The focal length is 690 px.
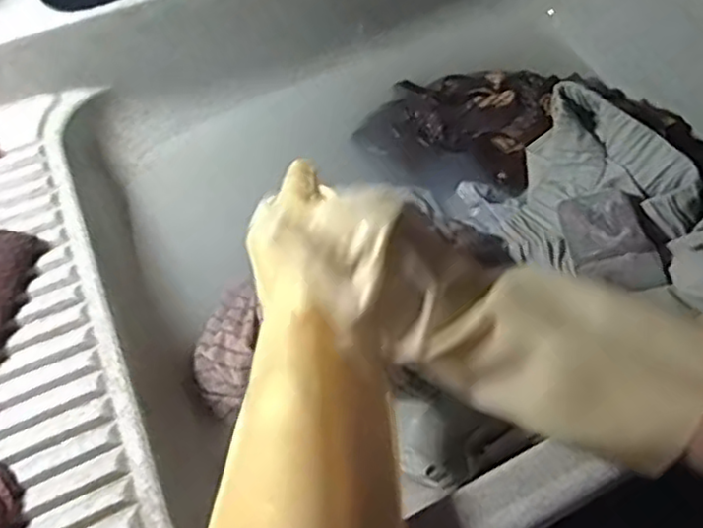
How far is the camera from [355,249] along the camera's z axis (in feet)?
1.20

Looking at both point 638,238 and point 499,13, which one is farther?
point 499,13

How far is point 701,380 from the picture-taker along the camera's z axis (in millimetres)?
355

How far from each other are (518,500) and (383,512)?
0.09 metres

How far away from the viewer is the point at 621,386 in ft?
1.19

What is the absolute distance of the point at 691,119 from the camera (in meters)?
0.64

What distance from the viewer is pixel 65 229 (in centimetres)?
53.2

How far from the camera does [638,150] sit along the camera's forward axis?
59.0 centimetres

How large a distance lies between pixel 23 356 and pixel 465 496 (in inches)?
11.89

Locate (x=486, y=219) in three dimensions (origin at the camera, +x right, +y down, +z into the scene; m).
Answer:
(0.125, -0.043, 0.627)

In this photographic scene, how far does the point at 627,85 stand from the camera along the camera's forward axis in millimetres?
691

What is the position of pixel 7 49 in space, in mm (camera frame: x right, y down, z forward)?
(-276, -174, 545)

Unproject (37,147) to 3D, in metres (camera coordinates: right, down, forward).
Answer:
(-0.259, -0.099, 0.573)

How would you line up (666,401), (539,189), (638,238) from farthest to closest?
(539,189)
(638,238)
(666,401)

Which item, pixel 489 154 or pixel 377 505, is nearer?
pixel 377 505

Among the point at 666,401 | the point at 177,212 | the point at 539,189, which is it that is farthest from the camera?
the point at 177,212

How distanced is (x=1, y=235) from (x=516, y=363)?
0.38m

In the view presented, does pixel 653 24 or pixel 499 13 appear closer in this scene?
pixel 653 24

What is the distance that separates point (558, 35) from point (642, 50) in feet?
0.32

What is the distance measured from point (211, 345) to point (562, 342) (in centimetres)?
30.5

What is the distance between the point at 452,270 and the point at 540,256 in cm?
21.5

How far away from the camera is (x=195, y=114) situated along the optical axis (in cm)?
68.2

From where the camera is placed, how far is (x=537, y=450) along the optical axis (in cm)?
41.1
